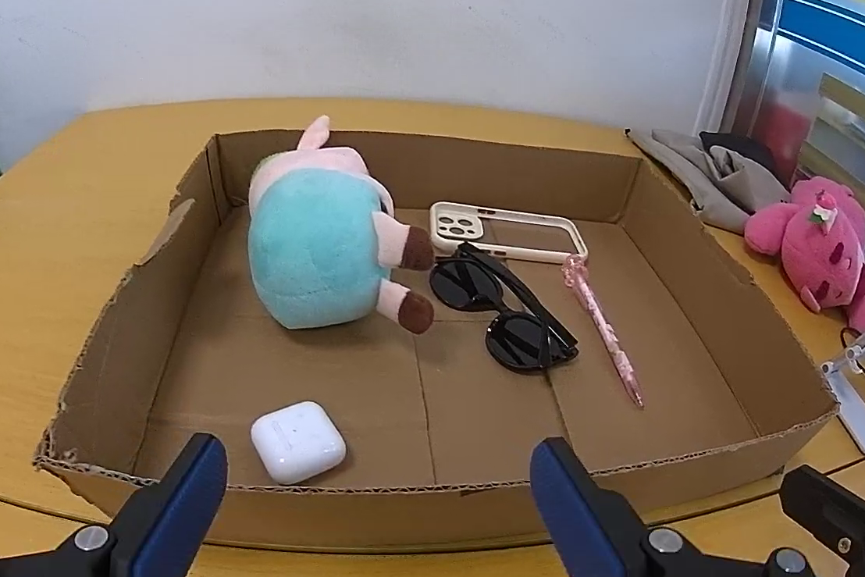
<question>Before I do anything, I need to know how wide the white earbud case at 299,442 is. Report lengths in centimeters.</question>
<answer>The white earbud case at 299,442: about 4.2 cm.</answer>
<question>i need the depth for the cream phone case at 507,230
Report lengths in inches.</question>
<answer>Estimated at 17.4 in.</answer>
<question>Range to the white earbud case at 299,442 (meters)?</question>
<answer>The depth is 0.230 m.</answer>
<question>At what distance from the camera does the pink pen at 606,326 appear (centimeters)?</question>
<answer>Around 32.7 cm.</answer>
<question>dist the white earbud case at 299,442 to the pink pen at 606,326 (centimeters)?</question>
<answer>23.6 cm</answer>
